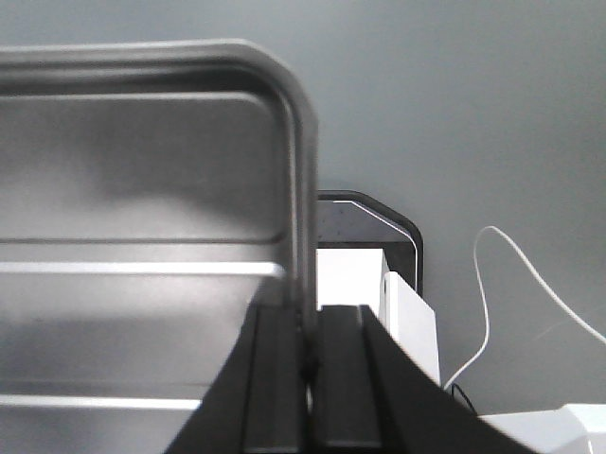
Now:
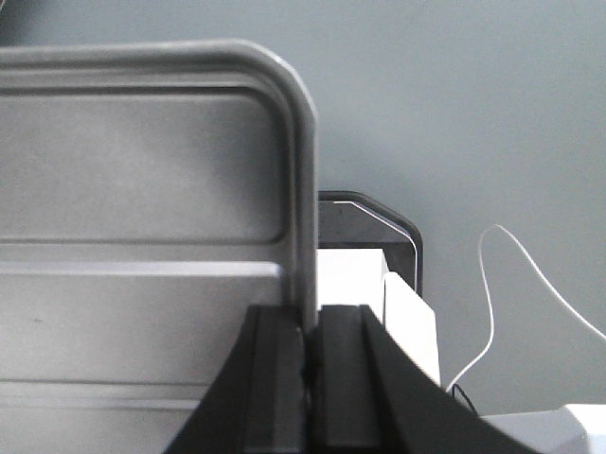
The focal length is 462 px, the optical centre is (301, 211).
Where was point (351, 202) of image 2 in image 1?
[352, 202]
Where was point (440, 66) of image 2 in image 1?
[439, 67]
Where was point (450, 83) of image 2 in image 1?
[449, 84]
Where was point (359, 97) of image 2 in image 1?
[358, 97]
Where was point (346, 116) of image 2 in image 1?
[345, 116]
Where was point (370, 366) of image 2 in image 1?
on the gripper
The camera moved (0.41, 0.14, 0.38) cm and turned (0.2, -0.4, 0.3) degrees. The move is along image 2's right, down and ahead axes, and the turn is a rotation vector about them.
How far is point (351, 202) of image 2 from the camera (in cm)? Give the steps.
In image 1: (352, 202)
Lens distortion: small
Corrected for the turn = (352, 202) rotated by (-0.2, 0.4, -0.3) degrees = (355, 203)
Disparity in x = 355 − 351 = 4 px, too small to triangulate
Estimated depth ≈ 99.7 cm
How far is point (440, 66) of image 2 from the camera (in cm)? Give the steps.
In image 1: (439, 67)
Lens distortion: small
Corrected for the turn = (439, 67) rotated by (-0.2, 0.4, -0.3) degrees = (442, 68)
Disparity in x = 442 − 440 = 2 px, too small to triangulate
Estimated depth ≈ 90.2 cm
